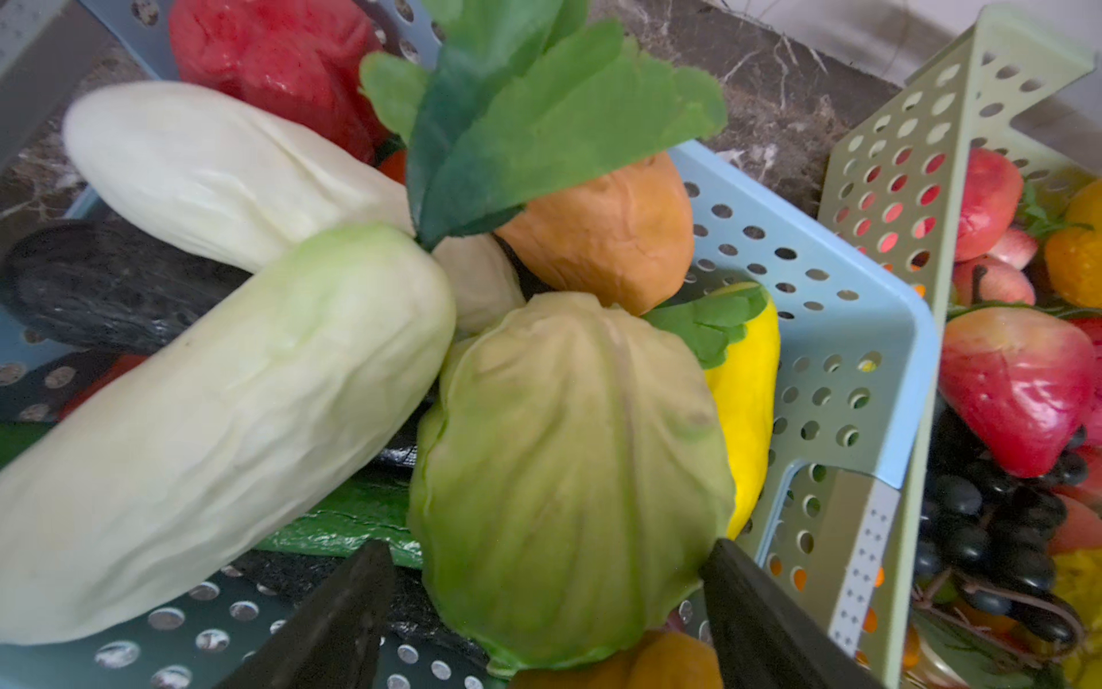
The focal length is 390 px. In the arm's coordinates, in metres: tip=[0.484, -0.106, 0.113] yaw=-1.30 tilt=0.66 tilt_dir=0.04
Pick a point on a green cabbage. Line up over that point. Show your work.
Green cabbage: at (567, 465)
Where the gripper would land: (542, 568)
Offset right in the picture ≈ 0.003 m
Offset up in the picture ≈ 0.024 m
Picture right, in the arm's axes = (cos(yaw), sin(yaw)) = (cos(-1.30), sin(-1.30)) = (0.267, -0.964)
Picture up, in the arm's axes = (-sin(yaw), cos(yaw)) = (0.964, 0.267)
Move = offset right × picture right + offset up × picture up = 0.003 × (0.267, -0.964) + 0.024 × (0.964, 0.267) = (0.024, 0.004) m
New position = tip + move = (0.484, -0.106) + (0.024, 0.004) = (0.508, -0.102) m
Length of the move = √(0.024² + 0.004²) = 0.024 m
Lined up before the move (within 0.02 m)? 0.024 ≥ 0.02, so no
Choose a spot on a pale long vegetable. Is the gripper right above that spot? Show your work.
Pale long vegetable: at (208, 418)
Where the gripper would land: (542, 568)
Offset right in the picture ≈ -0.070 m
Offset up in the picture ≈ 0.034 m
Picture right, in the arm's axes = (cos(yaw), sin(yaw)) = (cos(-1.30), sin(-1.30)) = (0.267, -0.964)
Picture up, in the arm's axes = (-sin(yaw), cos(yaw)) = (0.964, 0.267)
Move = offset right × picture right + offset up × picture up = -0.070 × (0.267, -0.964) + 0.034 × (0.964, 0.267) = (0.014, 0.077) m
New position = tip + move = (0.484, -0.106) + (0.014, 0.077) = (0.498, -0.029) m
Length of the move = √(0.014² + 0.077²) = 0.078 m
Lined up (within 0.02 m)? 0.078 ≥ 0.02, so no
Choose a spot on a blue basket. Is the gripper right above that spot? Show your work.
Blue basket: at (835, 333)
Where the gripper would land: (542, 568)
Offset right in the picture ≈ 0.132 m
Offset up in the picture ≈ 0.066 m
Picture right, in the arm's axes = (cos(yaw), sin(yaw)) = (cos(-1.30), sin(-1.30)) = (0.267, -0.964)
Picture up, in the arm's axes = (-sin(yaw), cos(yaw)) = (0.964, 0.267)
Move = offset right × picture right + offset up × picture up = 0.132 × (0.267, -0.964) + 0.066 × (0.964, 0.267) = (0.099, -0.110) m
New position = tip + move = (0.484, -0.106) + (0.099, -0.110) = (0.583, -0.216) m
Length of the move = √(0.099² + (-0.110)²) = 0.148 m
Lined up (within 0.02 m)? 0.148 ≥ 0.02, so no
